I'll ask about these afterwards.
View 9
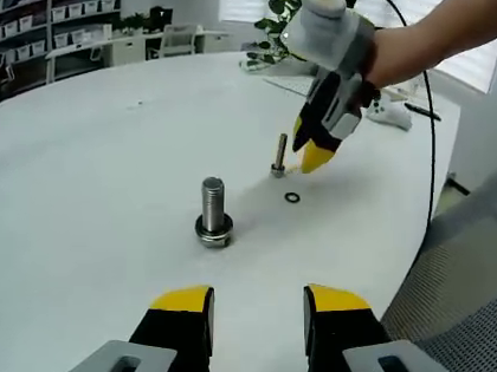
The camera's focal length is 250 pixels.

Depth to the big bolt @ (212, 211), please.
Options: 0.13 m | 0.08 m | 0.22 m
0.22 m
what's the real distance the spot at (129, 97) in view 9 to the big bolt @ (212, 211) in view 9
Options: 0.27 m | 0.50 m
0.50 m
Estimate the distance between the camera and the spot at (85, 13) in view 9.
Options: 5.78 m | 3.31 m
3.31 m
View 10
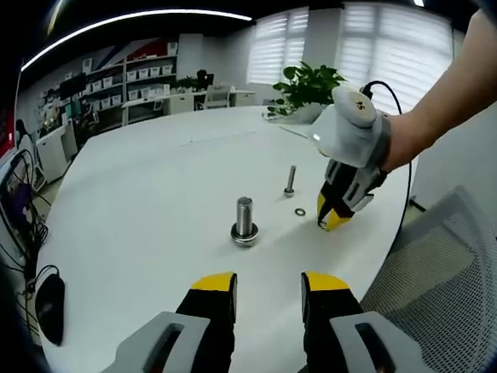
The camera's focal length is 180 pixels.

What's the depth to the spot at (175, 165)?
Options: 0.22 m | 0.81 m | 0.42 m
0.42 m
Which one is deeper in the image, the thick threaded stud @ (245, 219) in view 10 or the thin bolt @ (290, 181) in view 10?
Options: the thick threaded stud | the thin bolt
the thin bolt
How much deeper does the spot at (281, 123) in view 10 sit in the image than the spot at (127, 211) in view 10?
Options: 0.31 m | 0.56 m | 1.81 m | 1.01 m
0.56 m
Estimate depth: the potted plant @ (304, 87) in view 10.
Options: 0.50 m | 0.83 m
0.83 m
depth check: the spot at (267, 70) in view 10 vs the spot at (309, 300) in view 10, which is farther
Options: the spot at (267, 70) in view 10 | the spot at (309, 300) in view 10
the spot at (267, 70) in view 10
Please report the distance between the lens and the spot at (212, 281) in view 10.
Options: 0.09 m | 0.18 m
0.09 m
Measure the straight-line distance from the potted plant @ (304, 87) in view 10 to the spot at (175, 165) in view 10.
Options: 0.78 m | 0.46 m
0.78 m
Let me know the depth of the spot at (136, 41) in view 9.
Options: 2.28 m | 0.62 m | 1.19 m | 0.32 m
2.28 m
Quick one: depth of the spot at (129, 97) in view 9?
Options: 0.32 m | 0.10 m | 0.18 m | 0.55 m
0.55 m
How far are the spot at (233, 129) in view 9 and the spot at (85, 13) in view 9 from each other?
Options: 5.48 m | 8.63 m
5.48 m
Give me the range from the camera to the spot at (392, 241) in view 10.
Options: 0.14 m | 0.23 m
0.23 m
